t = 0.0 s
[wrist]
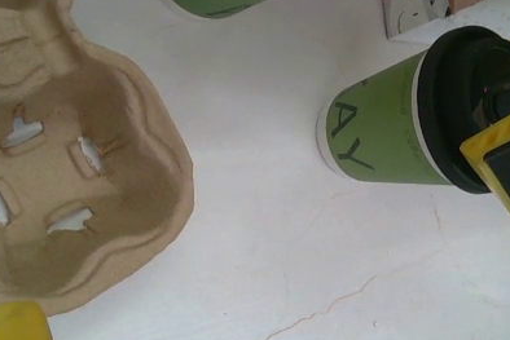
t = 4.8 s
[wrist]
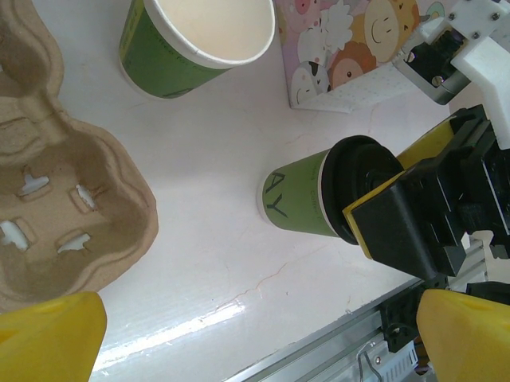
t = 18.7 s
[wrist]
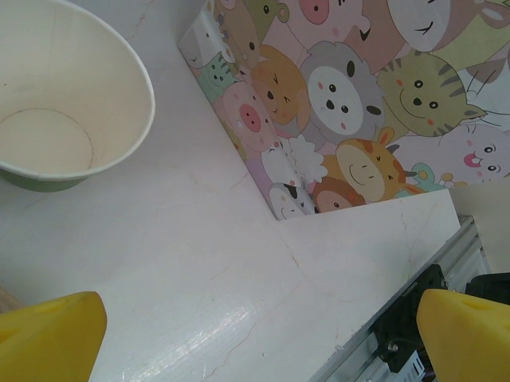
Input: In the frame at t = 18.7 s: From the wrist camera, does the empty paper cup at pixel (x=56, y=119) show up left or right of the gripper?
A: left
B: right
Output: A
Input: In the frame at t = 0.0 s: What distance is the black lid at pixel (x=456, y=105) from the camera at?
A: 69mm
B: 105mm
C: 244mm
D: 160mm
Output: C
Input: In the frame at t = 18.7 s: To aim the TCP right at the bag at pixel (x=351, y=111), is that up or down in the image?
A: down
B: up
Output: B
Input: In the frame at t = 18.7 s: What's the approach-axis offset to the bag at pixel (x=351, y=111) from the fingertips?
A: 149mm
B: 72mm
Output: A
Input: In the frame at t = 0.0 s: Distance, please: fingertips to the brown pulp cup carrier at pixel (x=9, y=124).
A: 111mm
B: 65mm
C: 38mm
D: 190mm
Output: D
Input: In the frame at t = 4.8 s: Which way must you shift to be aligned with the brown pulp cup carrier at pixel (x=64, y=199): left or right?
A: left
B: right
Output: A
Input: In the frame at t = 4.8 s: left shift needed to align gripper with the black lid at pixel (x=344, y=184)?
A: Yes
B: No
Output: B
